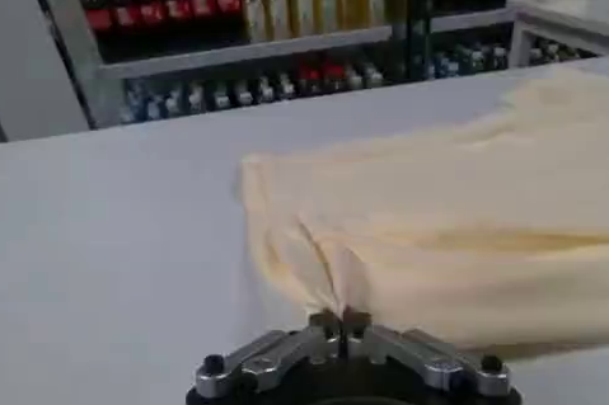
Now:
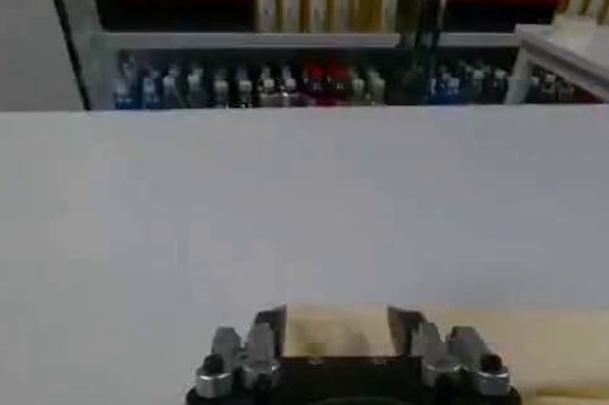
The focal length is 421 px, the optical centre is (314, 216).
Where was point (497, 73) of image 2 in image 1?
[496, 51]
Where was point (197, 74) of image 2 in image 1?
[198, 92]
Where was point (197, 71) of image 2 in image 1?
[197, 90]
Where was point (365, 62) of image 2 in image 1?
[360, 59]
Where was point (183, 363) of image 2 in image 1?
[169, 341]
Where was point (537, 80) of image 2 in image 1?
[538, 52]
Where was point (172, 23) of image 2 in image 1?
[168, 47]
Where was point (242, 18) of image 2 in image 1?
[234, 33]
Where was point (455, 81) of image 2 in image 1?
[454, 66]
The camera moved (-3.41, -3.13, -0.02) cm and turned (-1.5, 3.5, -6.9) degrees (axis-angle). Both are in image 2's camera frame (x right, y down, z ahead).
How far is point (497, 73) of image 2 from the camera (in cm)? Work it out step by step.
In image 1: (496, 51)
Lens distortion: small
Without the rotation = (496, 51) rotated by (1.5, -3.5, 6.9) degrees = (487, 64)
Disparity in x = 487 − 497 = -10 px
Pixels from centre = 487 − 314 = 173 px
Depth = (focal length × move right − pixels from centre × move ahead) / disparity = (421 × (-3.41) − 173 × (-0.02)) / (-10) = (-1435.61 − (-3.46)) / (-10) = -1432.15 / (-10) = 143.2 cm
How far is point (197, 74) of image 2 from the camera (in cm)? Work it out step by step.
In image 1: (198, 92)
Lens distortion: small
Without the rotation = (198, 92) rotated by (1.5, -3.5, 6.9) degrees = (186, 63)
Disparity in x = 186 − 197 = -11 px
Pixels from centre = 186 − 314 = -128 px
Depth = (focal length × move right − pixels from centre × move ahead) / disparity = (421 × (-3.41) − (-128) × (-0.02)) / (-11) = (-1435.61 − 2.56) / (-11) = -1438.17 / (-11) = 130.7 cm
